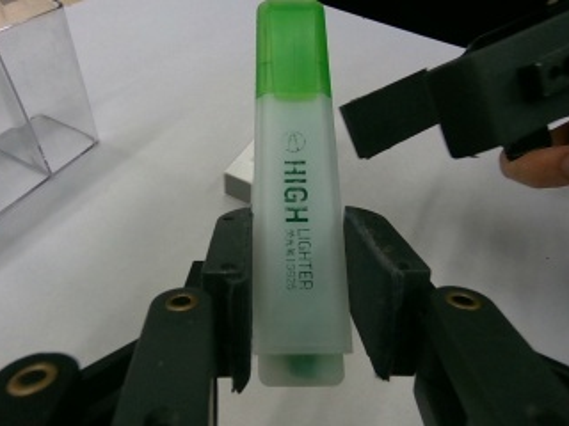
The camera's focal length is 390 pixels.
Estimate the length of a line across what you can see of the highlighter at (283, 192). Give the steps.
Real size ≈ 2.0 cm
Endpoints: (253, 193), (338, 192)
Size in the image = √((338 − 253)² + (193 − 192)²) = 85 px
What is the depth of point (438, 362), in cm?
6.6
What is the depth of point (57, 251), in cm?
19.6
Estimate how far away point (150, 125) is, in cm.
27.3
